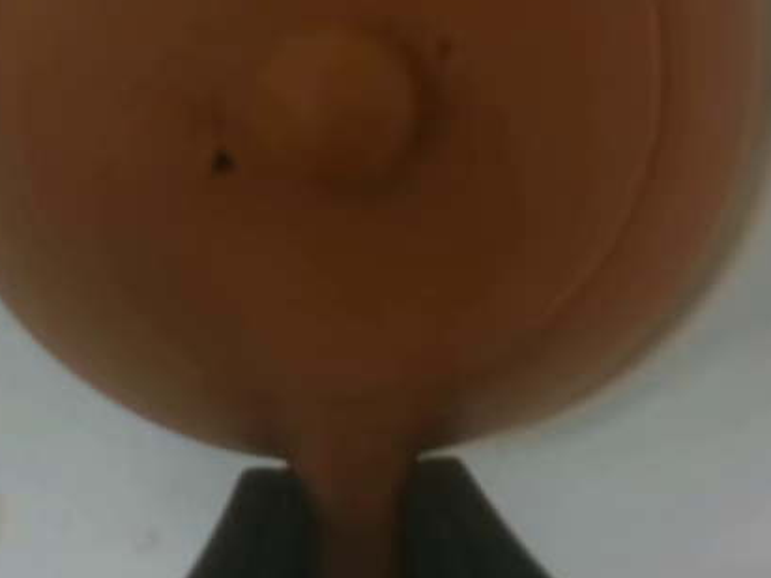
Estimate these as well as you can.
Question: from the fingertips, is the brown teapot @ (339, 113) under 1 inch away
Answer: Nope

